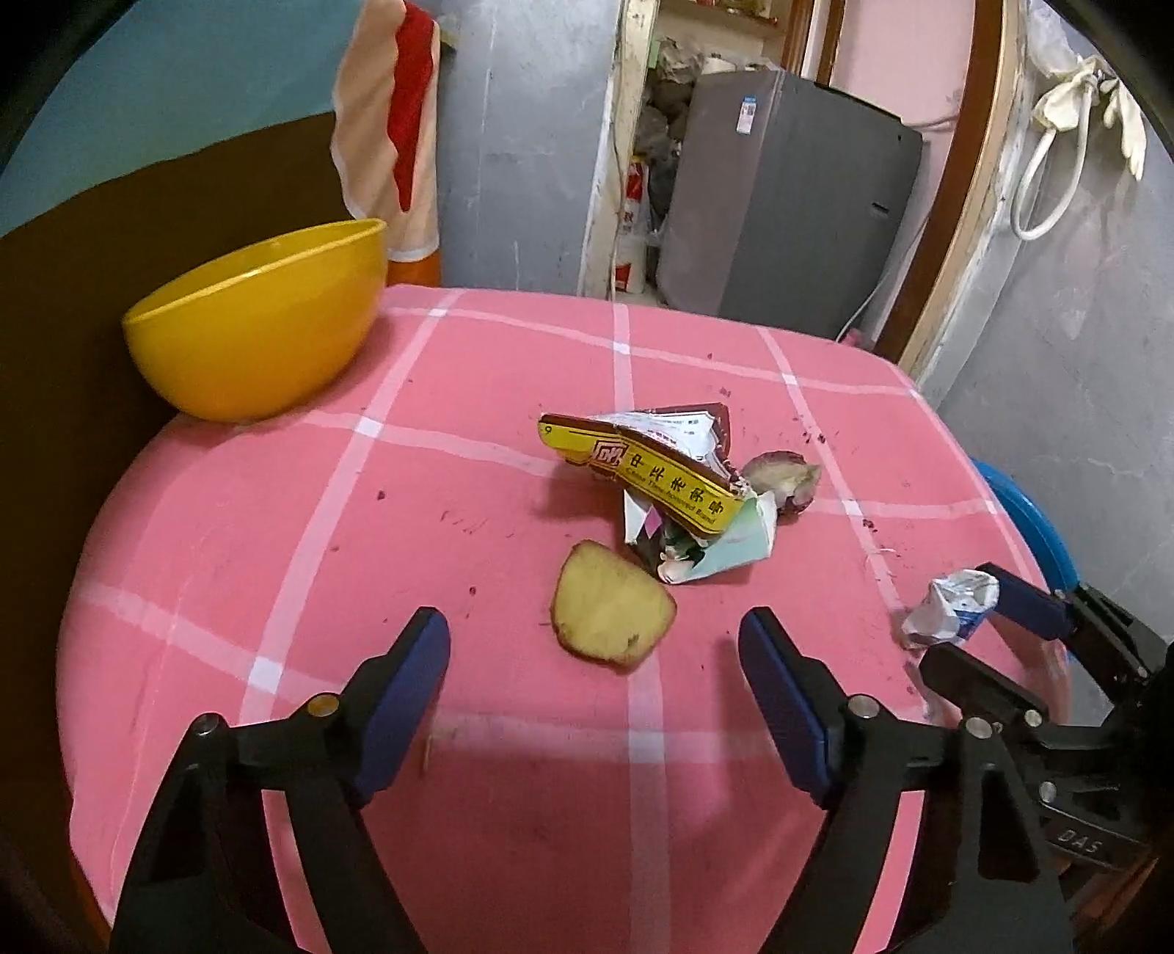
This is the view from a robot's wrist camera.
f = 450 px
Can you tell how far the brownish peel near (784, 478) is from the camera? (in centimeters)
16.3 centimeters
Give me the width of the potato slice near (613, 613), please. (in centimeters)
3.4 centimeters
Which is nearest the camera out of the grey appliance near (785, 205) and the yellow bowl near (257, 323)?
the yellow bowl
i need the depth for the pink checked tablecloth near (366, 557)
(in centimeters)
12.7 centimeters
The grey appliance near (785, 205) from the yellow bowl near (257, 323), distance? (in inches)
43.3 inches
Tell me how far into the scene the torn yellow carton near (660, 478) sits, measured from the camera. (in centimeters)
13.4 centimeters
